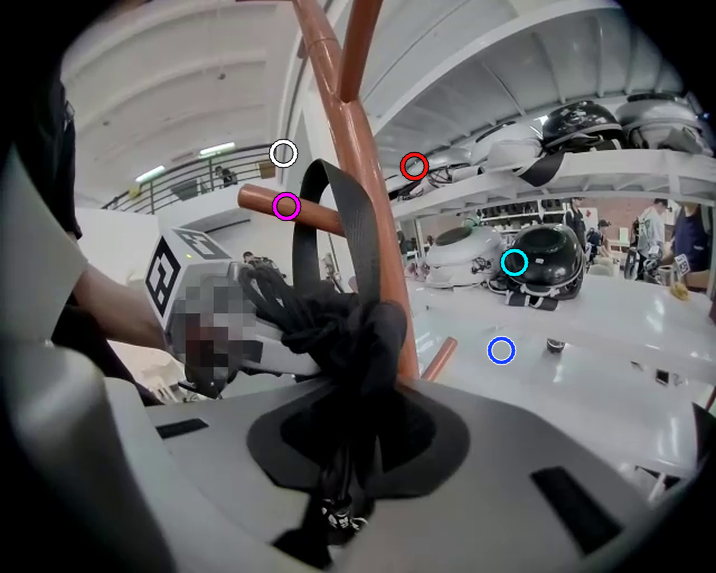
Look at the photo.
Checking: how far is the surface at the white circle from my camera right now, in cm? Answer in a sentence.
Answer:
The camera is 207.9 centimetres from the surface at the white circle.
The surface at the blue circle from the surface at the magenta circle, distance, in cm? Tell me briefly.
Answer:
Roughly 114.6 centimetres.
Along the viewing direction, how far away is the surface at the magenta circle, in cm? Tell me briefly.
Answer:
Around 11.1 centimetres.
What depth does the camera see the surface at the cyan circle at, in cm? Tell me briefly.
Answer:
53.3 centimetres, roughly.
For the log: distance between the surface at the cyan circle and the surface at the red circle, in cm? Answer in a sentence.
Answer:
I'd say 61.7 centimetres.
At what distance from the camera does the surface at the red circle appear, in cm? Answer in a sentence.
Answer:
The surface at the red circle sits about 69.1 centimetres away.
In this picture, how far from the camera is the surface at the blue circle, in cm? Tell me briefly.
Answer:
Maybe 77.0 centimetres.
